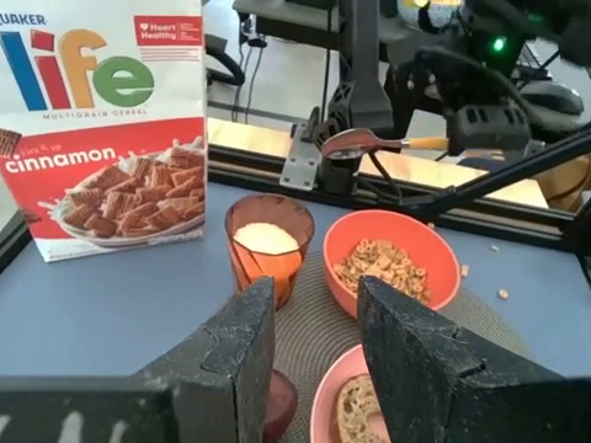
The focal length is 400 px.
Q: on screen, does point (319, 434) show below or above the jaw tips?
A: In the photo, point (319, 434) is below the jaw tips.
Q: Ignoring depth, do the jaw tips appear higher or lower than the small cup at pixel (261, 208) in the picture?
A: The jaw tips are lower in the picture.
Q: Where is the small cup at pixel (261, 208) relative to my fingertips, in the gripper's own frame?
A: Move 40 mm to the left, 75 mm down and 316 mm forward.
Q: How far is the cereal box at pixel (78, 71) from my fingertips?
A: Roughly 320 mm.
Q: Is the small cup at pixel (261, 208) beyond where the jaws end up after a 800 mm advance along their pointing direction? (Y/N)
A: N
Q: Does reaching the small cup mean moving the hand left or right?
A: I'd say left.
